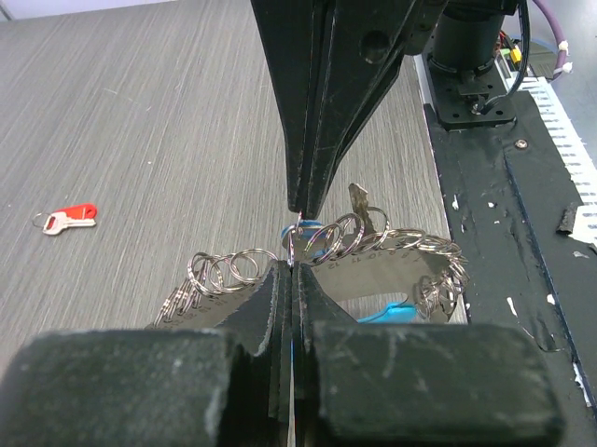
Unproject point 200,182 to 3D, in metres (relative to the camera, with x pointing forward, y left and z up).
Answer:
(0.360, 0.098, 0.043)

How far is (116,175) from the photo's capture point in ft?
1.250

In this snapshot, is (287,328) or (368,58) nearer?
(287,328)

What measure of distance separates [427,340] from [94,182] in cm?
41.7

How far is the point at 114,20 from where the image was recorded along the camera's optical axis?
1.912ft

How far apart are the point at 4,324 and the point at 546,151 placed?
48.6cm

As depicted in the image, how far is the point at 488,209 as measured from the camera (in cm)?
29.9

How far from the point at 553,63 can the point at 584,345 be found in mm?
308

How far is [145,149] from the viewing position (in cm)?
39.8

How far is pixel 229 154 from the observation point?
1.236 ft

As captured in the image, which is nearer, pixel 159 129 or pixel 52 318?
pixel 52 318

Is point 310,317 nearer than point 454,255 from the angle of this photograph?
Yes

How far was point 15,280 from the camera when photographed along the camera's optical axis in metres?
0.323

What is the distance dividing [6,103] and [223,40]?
0.305m

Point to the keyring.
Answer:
(403, 248)

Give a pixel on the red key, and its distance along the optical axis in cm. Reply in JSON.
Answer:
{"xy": [68, 219], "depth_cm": 35.1}

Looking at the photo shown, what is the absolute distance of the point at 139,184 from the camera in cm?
36.9

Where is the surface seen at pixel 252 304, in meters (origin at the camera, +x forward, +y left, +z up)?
(0.096, 0.012, -0.021)

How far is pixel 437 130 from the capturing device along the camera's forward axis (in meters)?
0.356
